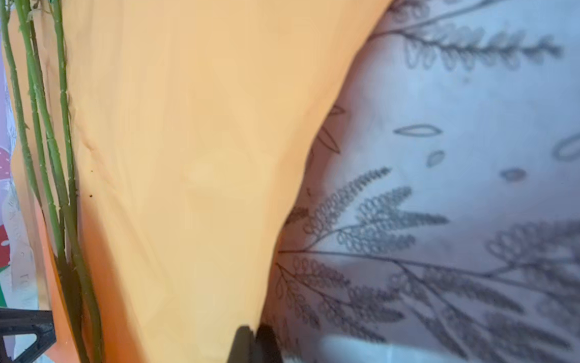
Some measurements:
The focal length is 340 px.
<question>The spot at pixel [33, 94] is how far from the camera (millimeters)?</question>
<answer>Looks like 238 mm.</answer>
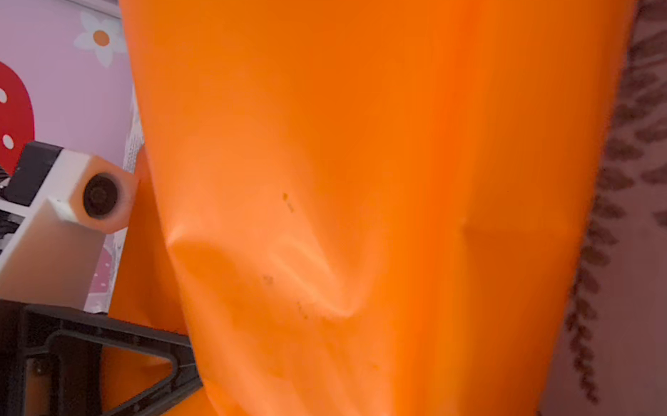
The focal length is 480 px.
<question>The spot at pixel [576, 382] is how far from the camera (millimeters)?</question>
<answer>Looks like 69 mm.</answer>
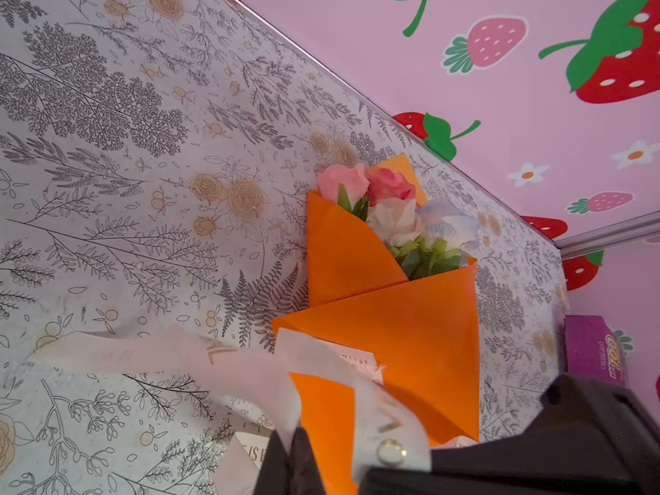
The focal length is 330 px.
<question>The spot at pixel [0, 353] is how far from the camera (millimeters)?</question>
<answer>Looks like 188 mm.</answer>
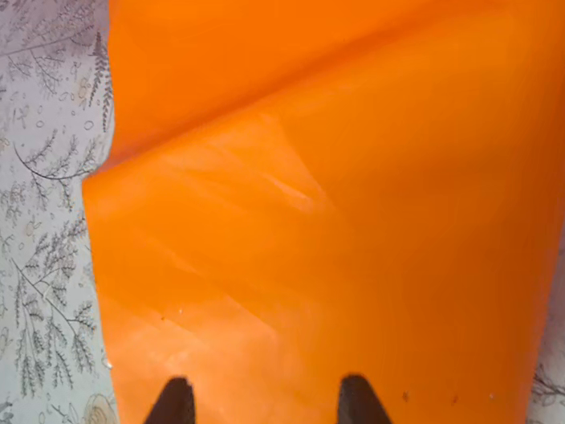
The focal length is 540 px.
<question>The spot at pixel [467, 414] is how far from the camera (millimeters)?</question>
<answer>Looks like 150 mm.</answer>
